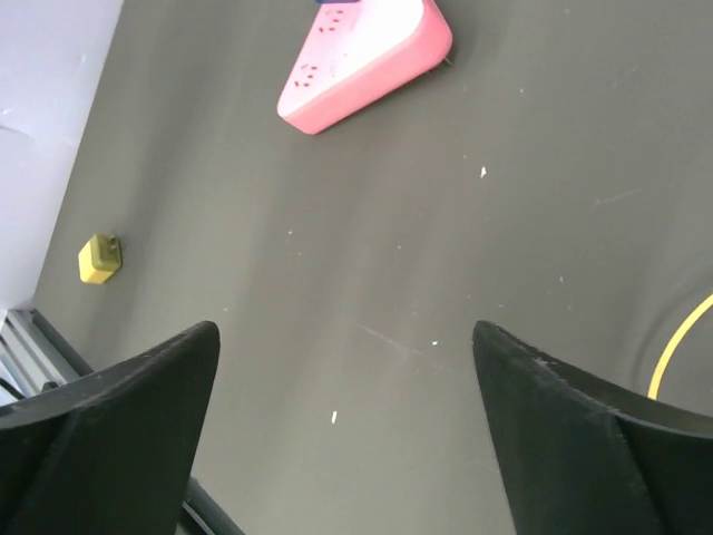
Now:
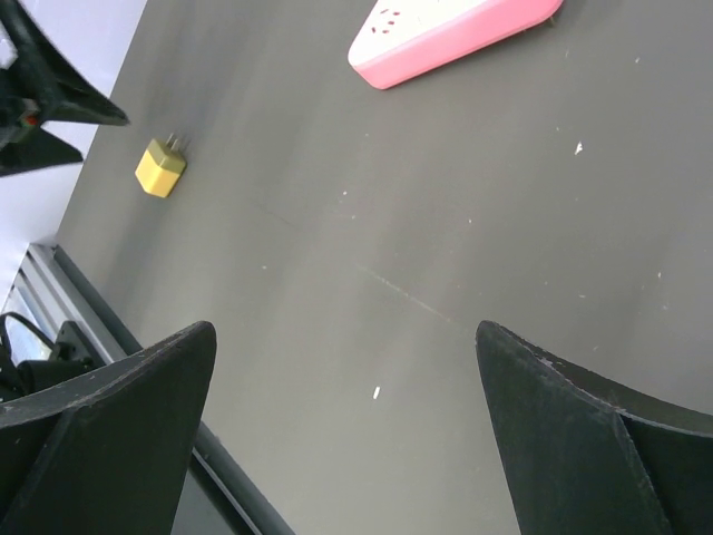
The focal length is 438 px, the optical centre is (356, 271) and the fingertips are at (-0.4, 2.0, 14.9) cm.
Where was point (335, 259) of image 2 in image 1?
[286, 294]
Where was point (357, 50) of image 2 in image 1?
[284, 103]
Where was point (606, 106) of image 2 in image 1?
[502, 133]
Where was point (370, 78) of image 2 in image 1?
[301, 125]
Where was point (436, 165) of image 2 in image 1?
[367, 199]
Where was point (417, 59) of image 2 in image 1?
[338, 105]
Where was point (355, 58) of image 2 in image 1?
[284, 110]
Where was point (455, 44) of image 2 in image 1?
[367, 89]
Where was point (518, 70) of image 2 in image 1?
[426, 107]
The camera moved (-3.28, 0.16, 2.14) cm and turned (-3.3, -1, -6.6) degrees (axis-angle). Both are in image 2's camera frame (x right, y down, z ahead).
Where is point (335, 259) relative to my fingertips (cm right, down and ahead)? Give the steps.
Match in image 1: (286, 294)
Lens distortion: small
Corrected for the turn = (286, 294) rotated by (3.3, 1, 6.6) degrees = (293, 261)
Shift in x = 293 − 335 = -42 px
Pixels from centre = 293 − 356 = -63 px
Depth = (focal length × move right − pixels from centre × move ahead) / shift = (438 × (-3.28) − (-63) × 2.14) / (-42) = (-1436.64 − (-134.82)) / (-42) = -1301.82 / (-42) = 31.0 cm
Right of the camera = (x − centre x) × depth / focal length = (335 − 356) × 31.0 / 438 = -1.5 cm
Down from the camera = (y − centre y) × depth / focal length = (259 − 271) × 31.0 / 438 = -0.8 cm
Offset = (right, down, depth) − fingertips = (-1.5, -0.8, 31.0) − (-0.4, 2.0, 14.9) = (-1.1, -2.8, 16.1) cm
Would the fingertips close on that exact spot? no
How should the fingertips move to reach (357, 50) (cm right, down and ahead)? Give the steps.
Match in image 1: (284, 103)
Lens distortion: small
Corrected for the turn = (284, 103) rotated by (3.3, 1, 6.6) degrees = (312, 67)
Shift in x = 312 − 357 = -45 px
Pixels from centre = 312 − 356 = -44 px
Depth = (focal length × move right − pixels from centre × move ahead) / shift = (438 × (-3.28) − (-44) × 2.14) / (-45) = (-1436.64 − (-94.16)) / (-45) = -1342.48 / (-45) = 29.8 cm
Right of the camera = (x − centre x) × depth / focal length = (357 − 356) × 29.8 / 438 = 0.1 cm
Down from the camera = (y − centre y) × depth / focal length = (50 − 271) × 29.8 / 438 = -15.0 cm
Offset = (right, down, depth) − fingertips = (0.1, -15.0, 29.8) − (-0.4, 2.0, 14.9) = (0.5, -17.0, 14.9) cm
Would the fingertips close on that exact spot? no
